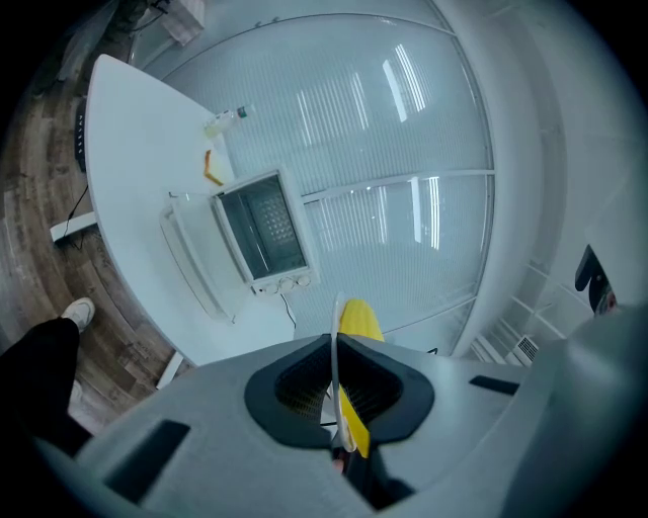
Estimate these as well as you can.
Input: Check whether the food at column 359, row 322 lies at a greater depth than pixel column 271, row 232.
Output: No
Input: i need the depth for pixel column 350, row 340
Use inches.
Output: 3.7in
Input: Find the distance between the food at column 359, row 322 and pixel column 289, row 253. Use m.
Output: 0.659m
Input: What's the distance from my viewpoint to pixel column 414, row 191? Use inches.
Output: 27.5in
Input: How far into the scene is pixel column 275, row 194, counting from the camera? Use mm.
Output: 630mm
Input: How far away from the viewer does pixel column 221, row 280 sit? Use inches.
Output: 15.6in
